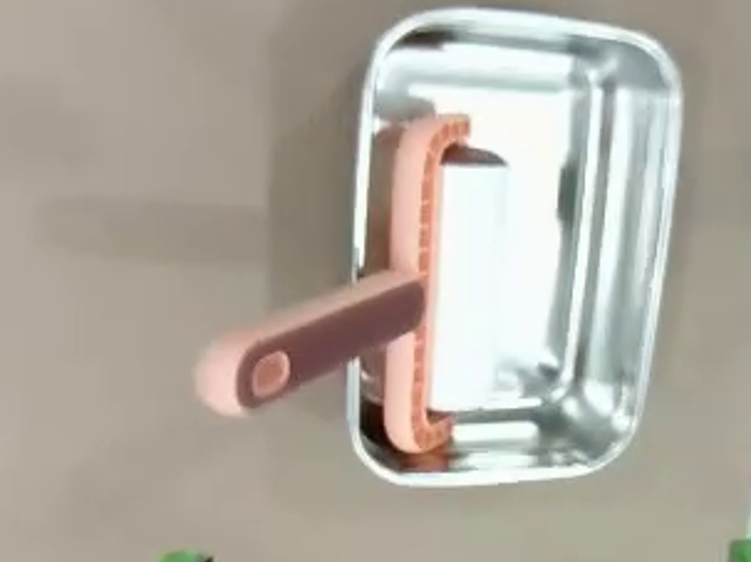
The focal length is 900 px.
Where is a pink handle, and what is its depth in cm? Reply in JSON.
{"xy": [263, 362], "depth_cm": 24.5}
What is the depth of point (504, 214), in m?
0.347
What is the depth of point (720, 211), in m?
0.426
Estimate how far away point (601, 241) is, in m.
0.399
